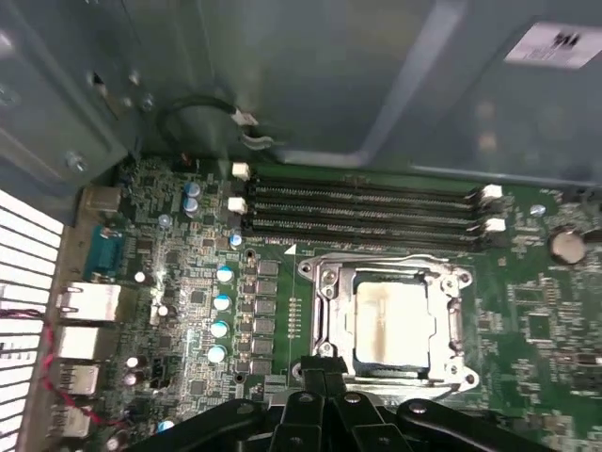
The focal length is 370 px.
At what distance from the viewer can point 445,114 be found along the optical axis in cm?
17.6

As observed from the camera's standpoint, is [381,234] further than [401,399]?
Yes

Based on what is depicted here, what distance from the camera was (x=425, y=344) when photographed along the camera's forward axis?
0.668ft

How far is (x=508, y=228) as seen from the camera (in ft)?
0.768

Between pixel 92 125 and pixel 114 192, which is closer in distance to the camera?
pixel 92 125

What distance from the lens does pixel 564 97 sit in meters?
0.158

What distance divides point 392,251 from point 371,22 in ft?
0.426

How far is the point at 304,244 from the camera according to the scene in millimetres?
219

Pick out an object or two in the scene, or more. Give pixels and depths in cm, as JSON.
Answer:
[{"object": "cpu", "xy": [393, 318], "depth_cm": 20.5}, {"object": "green motherboard", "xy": [535, 320], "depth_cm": 22.0}]

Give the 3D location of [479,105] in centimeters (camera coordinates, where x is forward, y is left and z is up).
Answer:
(16.7, -8.1, 5.7)

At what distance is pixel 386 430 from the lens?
9.5cm

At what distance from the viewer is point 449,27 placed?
12.7 cm

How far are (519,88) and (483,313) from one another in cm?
12.7

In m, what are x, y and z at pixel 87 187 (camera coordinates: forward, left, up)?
(0.187, 0.109, 0.022)

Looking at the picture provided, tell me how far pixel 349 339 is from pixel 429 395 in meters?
0.054

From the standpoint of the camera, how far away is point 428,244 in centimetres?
22.4

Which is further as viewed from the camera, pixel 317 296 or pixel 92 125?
pixel 317 296

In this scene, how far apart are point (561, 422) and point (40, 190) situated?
287 mm
